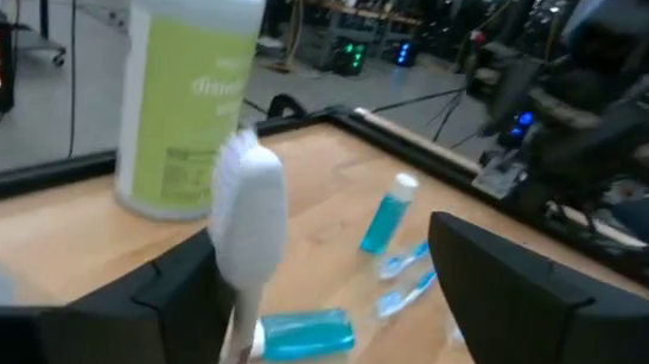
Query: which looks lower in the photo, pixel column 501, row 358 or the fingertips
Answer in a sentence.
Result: In the photo, pixel column 501, row 358 appears lower than the fingertips.
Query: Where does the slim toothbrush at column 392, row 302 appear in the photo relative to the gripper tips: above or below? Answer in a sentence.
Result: The slim toothbrush at column 392, row 302 appears below the gripper tips in the photo.
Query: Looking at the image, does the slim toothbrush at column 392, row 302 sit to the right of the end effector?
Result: yes
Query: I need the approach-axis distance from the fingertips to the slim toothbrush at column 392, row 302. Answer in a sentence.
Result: Projected onto the approach axis, the distance from the fingertips to the slim toothbrush at column 392, row 302 comes to 18.5 cm.
